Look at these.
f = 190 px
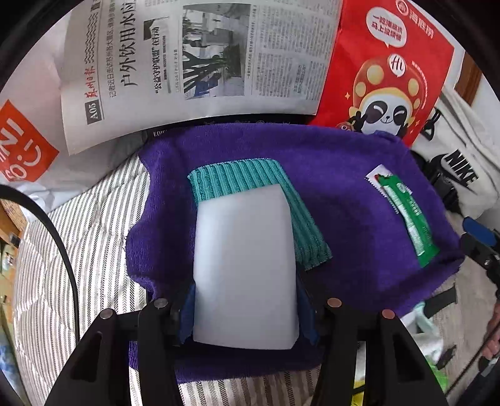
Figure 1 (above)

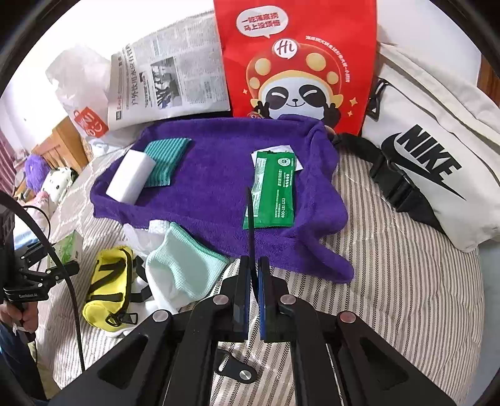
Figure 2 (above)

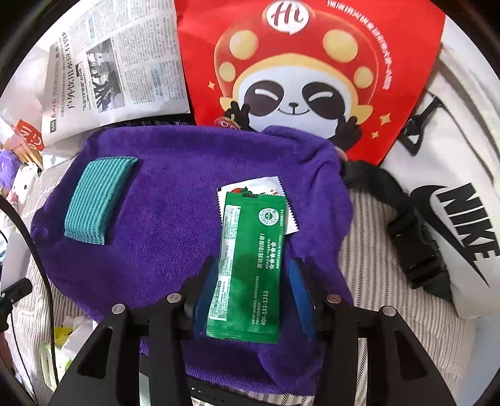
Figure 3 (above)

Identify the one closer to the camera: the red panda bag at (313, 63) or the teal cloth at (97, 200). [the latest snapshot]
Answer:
From the camera's viewpoint, the closer of the red panda bag at (313, 63) and the teal cloth at (97, 200) is the red panda bag.
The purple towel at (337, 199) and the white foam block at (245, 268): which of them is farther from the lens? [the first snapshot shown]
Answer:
In terms of distance to the camera, between the purple towel at (337, 199) and the white foam block at (245, 268) the larger belongs to the purple towel.
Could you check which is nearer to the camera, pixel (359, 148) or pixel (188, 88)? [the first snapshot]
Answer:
Comparing how far pixel (359, 148) and pixel (188, 88) are from the camera, the nearer is pixel (188, 88).
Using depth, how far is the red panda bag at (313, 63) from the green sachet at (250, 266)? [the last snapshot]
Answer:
The segment joining the red panda bag at (313, 63) and the green sachet at (250, 266) has a length of 173 millimetres.
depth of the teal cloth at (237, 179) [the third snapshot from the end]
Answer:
The estimated depth of the teal cloth at (237, 179) from the camera is 161 millimetres.
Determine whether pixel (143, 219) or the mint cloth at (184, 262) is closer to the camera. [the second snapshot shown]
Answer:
Of the two, pixel (143, 219) and the mint cloth at (184, 262), the one nearest the camera is the mint cloth at (184, 262).
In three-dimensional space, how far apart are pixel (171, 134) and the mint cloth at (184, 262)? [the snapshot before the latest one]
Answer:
Measured point to point, pixel (171, 134) and the mint cloth at (184, 262) are 280 millimetres apart.
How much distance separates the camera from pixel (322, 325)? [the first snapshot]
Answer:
The picture puts pixel (322, 325) at a depth of 67 millimetres.
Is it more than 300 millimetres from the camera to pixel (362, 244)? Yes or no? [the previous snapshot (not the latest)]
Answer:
no
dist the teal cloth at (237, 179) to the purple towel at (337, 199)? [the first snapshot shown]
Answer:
From the teal cloth at (237, 179) to the purple towel at (337, 199) it is 105 millimetres.
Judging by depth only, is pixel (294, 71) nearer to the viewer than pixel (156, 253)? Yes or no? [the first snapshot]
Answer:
no
